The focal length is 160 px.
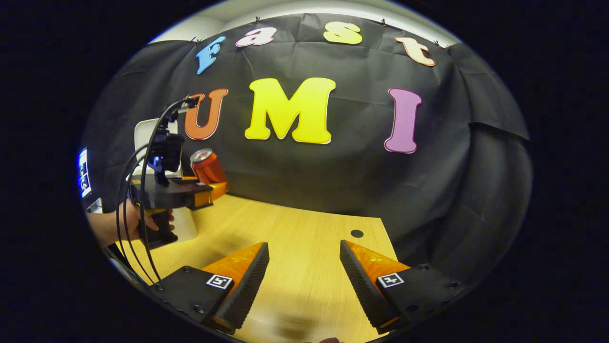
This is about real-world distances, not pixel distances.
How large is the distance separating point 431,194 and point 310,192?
58.7cm

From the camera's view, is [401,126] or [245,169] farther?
[245,169]

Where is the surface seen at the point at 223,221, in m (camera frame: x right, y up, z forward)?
(-0.332, -0.208, 0.521)

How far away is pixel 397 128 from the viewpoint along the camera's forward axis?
0.469m

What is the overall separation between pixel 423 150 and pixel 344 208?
0.458 metres

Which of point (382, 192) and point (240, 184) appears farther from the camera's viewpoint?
point (240, 184)

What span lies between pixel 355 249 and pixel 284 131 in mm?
518

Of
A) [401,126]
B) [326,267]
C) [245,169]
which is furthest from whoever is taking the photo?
[245,169]

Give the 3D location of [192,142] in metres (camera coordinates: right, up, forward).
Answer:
(-0.602, 0.202, 0.621)

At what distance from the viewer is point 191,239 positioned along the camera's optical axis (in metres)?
0.376

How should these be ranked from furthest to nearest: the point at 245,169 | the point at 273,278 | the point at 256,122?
the point at 245,169
the point at 256,122
the point at 273,278

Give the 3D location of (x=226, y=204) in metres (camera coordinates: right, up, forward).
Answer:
(-0.381, -0.152, 0.645)

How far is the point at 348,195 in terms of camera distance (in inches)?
24.50

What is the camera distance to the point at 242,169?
0.635 metres

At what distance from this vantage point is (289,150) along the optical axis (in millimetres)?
567

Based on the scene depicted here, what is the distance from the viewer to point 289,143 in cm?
55.8

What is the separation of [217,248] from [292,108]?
618 mm

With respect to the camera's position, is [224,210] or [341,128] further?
[224,210]

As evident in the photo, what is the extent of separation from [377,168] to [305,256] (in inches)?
17.56

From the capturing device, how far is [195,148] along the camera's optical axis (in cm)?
63.2

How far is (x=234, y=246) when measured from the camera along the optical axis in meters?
0.412

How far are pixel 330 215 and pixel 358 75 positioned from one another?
2.257 feet

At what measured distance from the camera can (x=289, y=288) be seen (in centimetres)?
29.0
